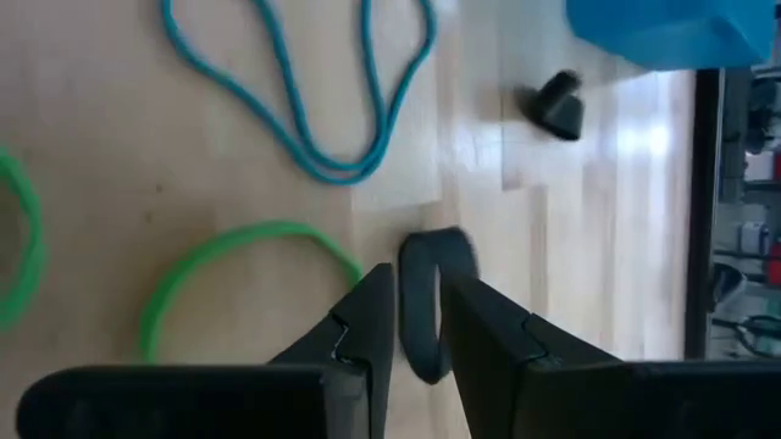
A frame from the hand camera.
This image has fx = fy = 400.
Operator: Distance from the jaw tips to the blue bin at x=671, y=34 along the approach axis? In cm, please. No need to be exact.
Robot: 13
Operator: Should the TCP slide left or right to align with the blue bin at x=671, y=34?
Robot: right
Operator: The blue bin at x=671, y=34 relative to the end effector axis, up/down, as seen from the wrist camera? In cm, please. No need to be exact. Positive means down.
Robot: -7
